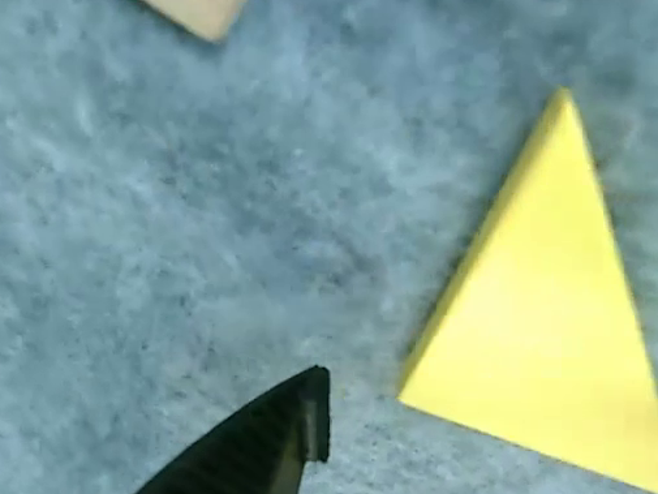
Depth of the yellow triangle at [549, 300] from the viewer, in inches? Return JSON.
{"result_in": 4.3}

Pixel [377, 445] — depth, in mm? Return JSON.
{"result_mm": 145}

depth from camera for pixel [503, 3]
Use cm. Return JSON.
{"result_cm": 8.9}

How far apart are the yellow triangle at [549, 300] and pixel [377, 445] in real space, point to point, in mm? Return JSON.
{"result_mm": 62}

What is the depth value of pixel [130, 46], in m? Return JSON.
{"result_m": 0.109}

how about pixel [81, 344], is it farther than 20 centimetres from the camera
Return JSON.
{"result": false}

